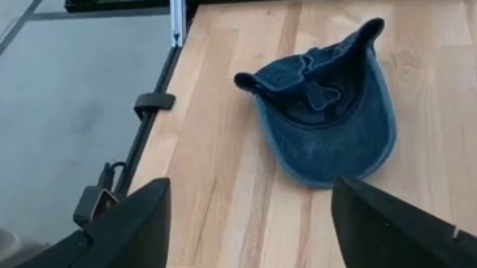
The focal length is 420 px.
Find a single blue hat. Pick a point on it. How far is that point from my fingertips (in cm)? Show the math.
Where the fingertips would meet: pixel (250, 192), depth ≈ 10.9 cm
Single blue hat: pixel (325, 98), depth ≈ 53.4 cm
Ahead = object depth - fingertip depth = 53.4 - 10.9 = 42.5 cm
Right of the fingertips ≈ 13.7 cm
Down from the fingertips ≈ -4.7 cm
Total distance = √(ahead² + right² + down²) = √(42.5² + 13.7² + (-4.7)²) = 44.9 cm
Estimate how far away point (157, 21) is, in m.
2.302
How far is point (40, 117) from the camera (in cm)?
203.9
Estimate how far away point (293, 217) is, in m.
0.471
